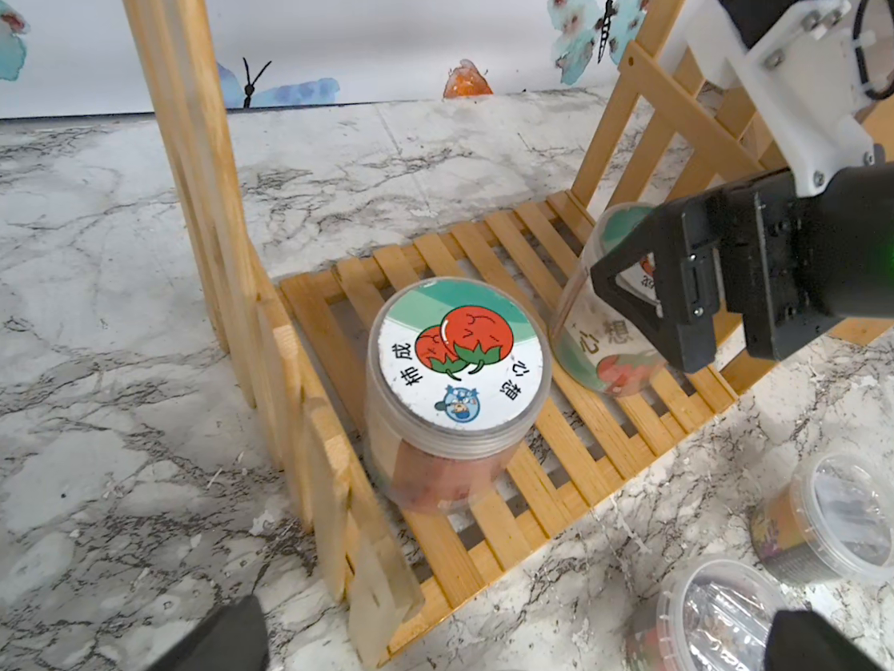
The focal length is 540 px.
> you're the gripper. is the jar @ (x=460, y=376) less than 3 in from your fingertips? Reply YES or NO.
NO
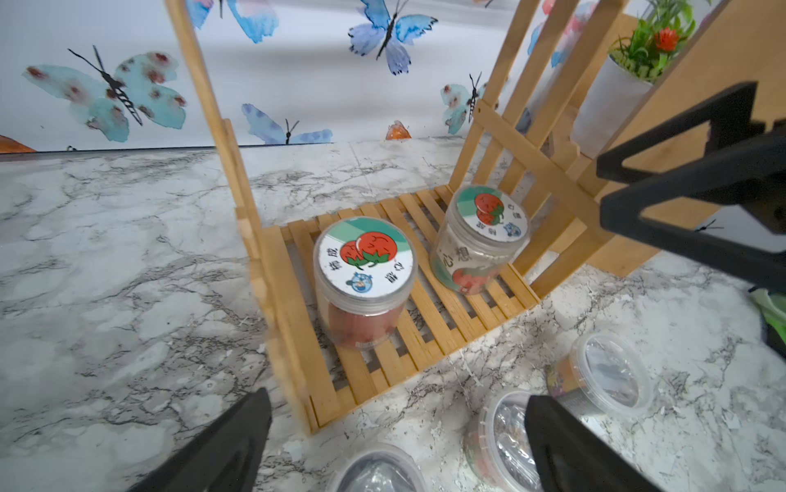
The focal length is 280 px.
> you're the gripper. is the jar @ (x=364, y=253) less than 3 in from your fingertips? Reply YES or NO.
NO
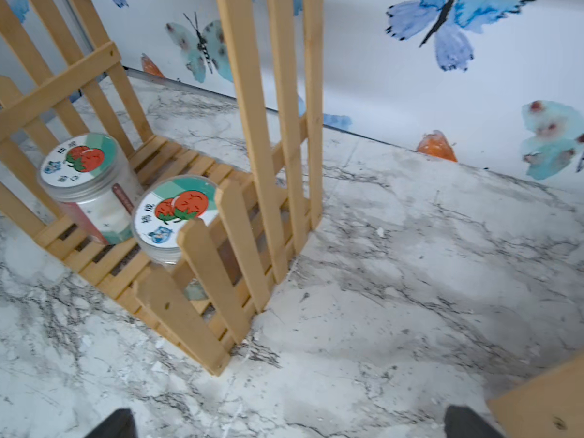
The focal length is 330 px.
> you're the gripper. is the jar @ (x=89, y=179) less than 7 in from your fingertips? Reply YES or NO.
NO
